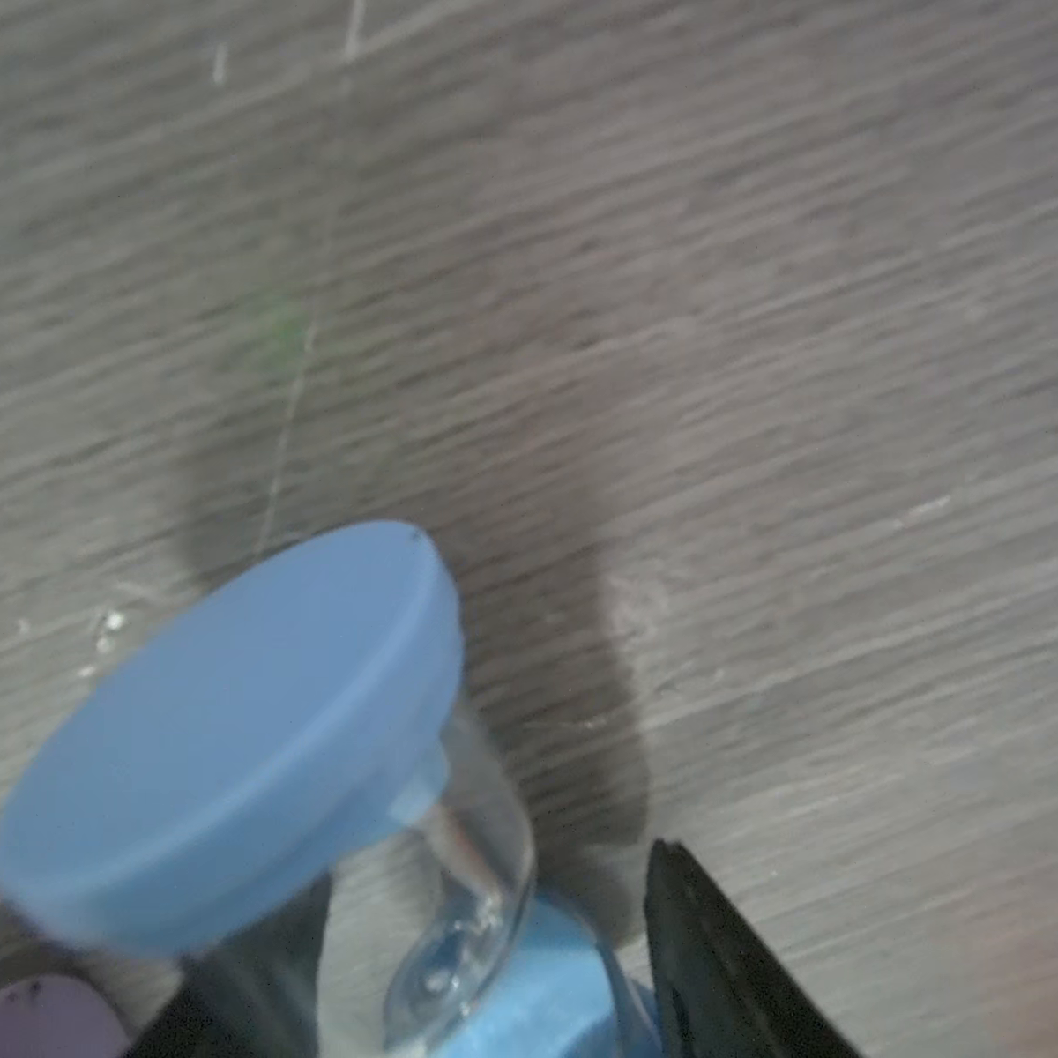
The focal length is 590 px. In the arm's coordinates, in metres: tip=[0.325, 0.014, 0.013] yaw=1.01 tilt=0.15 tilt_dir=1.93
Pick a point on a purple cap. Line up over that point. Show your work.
Purple cap: pixel (18, 1016)
Going straight down, the gripper lands at: (506, 830)
Offset right in the image: about -0.075 m
Offset up in the image: about -0.015 m
Image right, in the arm's axes = (cos(yaw), sin(yaw)) = (cos(1.01), sin(1.01)) = (0.532, 0.847)
Image up, in the arm's axes = (-sin(yaw), cos(yaw)) = (-0.847, 0.532)
Move = offset right * image right + offset up * image up = -0.075 * (0.532, 0.847) + (-0.015) * (-0.847, 0.532) = (-0.027, -0.072) m
Goal = tip + move = (0.325, 0.014) + (-0.027, -0.072) = (0.298, -0.058) m
Length of the move = sqrt((-0.027)^2 + (-0.072)^2) = 0.077 m
Lined up already (within 0.02 m)? 0.077 >= 0.02, so no
